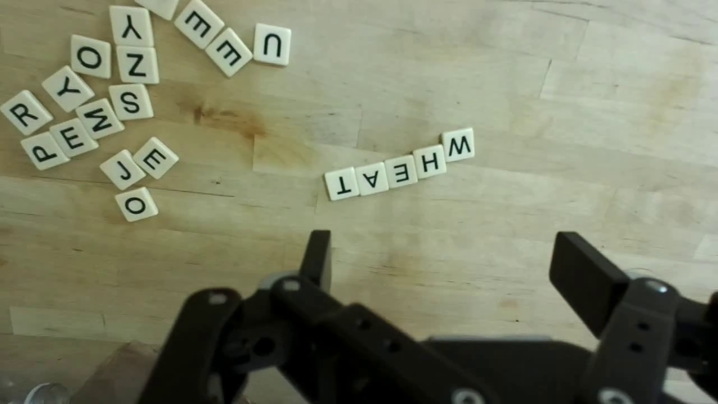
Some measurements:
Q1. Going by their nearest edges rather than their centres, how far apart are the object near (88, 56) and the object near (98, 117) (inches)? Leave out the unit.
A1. 0.5

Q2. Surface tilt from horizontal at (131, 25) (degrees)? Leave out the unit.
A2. 3

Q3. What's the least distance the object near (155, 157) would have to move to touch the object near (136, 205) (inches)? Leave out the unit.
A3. 0.4

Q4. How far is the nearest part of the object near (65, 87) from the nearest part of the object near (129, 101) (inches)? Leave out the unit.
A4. 0.3

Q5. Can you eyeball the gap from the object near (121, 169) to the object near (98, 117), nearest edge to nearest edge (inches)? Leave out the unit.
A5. 0.4

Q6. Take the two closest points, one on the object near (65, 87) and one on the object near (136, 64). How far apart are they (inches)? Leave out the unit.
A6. 0.7

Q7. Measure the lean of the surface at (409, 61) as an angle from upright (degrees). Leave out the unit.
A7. 90

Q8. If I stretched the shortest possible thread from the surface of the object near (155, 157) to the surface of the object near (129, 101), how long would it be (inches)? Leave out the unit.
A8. 0.4

